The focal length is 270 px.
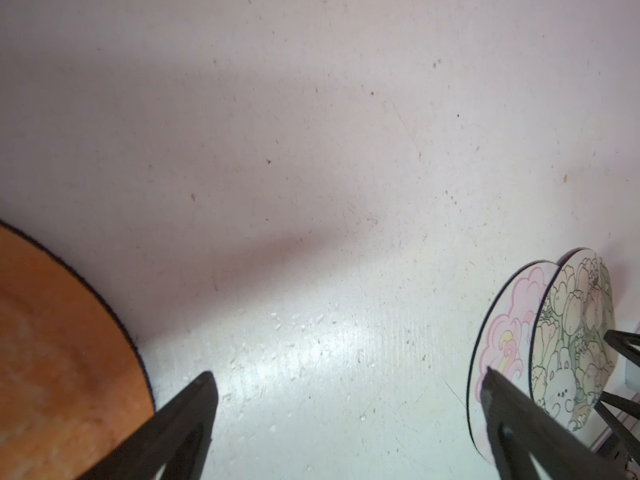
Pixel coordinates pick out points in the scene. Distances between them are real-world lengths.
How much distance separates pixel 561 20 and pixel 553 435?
30.8 centimetres

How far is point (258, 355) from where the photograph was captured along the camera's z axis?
13.5 cm

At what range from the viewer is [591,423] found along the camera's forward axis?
30.4 cm

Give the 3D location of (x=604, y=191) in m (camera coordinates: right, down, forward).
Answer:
(0.317, -0.051, 0.268)

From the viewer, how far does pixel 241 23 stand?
11.9 cm

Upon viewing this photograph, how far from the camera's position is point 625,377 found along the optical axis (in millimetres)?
342

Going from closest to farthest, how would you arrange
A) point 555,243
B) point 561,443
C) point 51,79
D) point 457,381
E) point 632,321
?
point 561,443, point 51,79, point 457,381, point 555,243, point 632,321

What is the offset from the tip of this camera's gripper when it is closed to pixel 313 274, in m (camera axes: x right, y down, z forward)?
(-0.012, -0.033, 0.047)

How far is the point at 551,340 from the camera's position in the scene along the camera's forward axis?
24.5cm

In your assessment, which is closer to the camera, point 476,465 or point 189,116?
point 189,116

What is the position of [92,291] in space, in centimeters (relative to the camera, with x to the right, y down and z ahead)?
(-8.3, 1.7, 10.7)

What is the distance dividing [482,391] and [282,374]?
3.64 inches

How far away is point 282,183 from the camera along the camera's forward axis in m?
0.132

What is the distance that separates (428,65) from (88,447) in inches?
9.28

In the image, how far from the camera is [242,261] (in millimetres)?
129

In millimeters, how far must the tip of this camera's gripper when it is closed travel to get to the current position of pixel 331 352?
57

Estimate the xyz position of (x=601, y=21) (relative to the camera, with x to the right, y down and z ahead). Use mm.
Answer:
(280, -204, 237)

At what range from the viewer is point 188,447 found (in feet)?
0.286

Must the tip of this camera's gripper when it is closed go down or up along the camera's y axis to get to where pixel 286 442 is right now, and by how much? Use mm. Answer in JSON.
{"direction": "down", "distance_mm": 51}

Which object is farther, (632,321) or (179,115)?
(632,321)

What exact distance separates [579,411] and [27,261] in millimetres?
475

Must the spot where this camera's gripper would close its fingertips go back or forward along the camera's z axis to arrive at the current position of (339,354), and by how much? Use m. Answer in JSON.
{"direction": "forward", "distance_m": 0.058}

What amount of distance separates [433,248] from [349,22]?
0.132 m

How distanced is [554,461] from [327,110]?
14.5 cm

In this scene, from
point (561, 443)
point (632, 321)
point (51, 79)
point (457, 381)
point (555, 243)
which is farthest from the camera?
point (632, 321)

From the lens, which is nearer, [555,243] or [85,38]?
[85,38]

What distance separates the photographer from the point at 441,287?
0.181 meters
